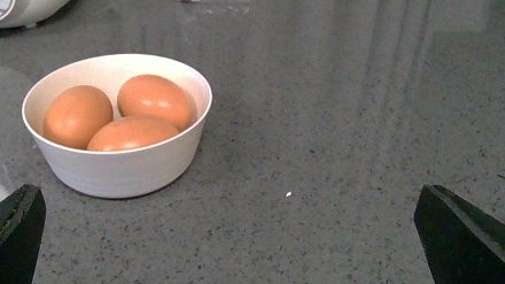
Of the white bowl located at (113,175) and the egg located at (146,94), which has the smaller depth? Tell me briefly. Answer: Should be the white bowl.
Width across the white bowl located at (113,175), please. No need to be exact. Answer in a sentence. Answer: It's about 102 mm across.
